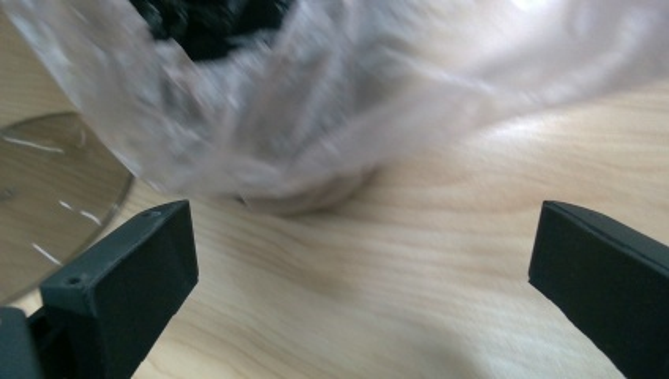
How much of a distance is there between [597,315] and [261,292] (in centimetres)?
11.7

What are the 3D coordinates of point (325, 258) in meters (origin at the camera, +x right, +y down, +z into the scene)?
(-0.003, 0.030, 0.154)

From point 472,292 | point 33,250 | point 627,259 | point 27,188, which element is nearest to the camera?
point 627,259

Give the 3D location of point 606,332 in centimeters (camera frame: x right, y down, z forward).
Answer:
(5.4, 2.8, 6.7)

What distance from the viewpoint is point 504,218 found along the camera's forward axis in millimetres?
157

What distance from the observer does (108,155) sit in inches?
8.13

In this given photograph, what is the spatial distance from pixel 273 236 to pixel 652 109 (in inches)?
8.51

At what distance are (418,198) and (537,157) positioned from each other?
6.7cm

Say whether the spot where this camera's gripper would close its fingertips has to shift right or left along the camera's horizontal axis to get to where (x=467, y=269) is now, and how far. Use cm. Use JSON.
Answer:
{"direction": "right", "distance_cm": 4.8}

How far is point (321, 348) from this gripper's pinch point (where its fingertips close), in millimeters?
58

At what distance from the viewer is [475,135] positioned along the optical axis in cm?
18.9

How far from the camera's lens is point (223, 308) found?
0.14m

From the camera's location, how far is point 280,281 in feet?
0.49

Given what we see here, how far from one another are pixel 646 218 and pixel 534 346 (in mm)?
83

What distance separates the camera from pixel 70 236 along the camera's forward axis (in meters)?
0.17

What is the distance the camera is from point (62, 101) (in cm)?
24.4

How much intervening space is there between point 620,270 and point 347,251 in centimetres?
10.4

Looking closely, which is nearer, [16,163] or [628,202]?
[628,202]

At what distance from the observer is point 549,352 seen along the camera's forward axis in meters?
0.12

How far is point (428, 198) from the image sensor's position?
168 mm

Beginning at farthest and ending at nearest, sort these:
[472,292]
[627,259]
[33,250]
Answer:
[33,250] > [472,292] > [627,259]

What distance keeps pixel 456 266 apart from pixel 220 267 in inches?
4.14

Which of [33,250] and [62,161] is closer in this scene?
[33,250]

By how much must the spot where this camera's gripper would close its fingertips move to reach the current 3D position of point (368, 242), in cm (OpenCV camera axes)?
(0.7, 1.5, 4.5)

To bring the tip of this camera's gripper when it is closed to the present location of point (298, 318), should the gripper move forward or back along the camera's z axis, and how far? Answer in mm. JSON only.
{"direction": "forward", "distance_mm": 27}

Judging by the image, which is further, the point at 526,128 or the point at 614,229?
the point at 526,128

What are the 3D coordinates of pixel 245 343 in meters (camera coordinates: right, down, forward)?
(-0.035, 0.061, 0.136)
